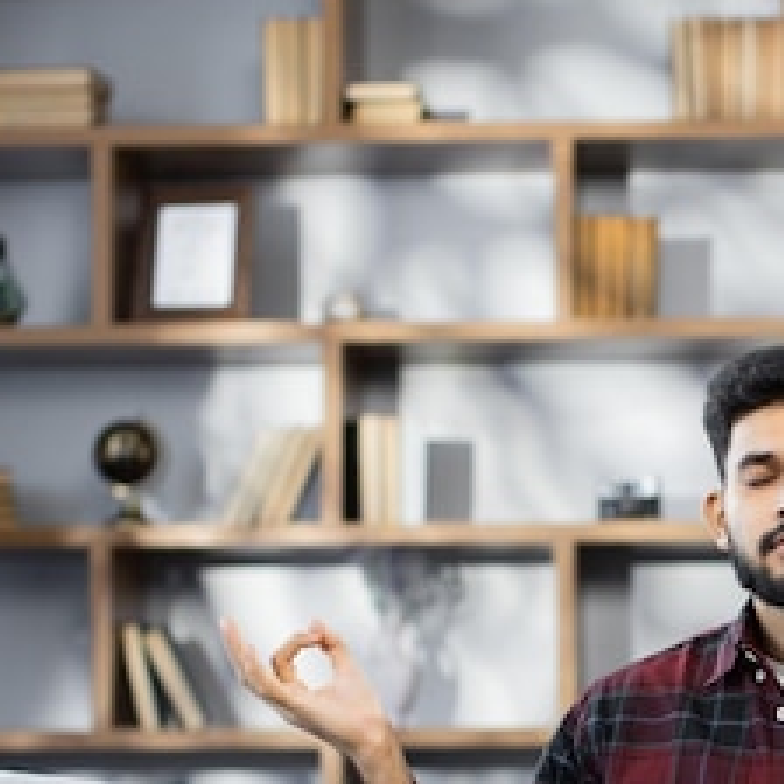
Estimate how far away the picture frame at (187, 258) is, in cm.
498.4
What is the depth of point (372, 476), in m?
4.887
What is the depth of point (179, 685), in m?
4.914
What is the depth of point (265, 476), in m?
4.926
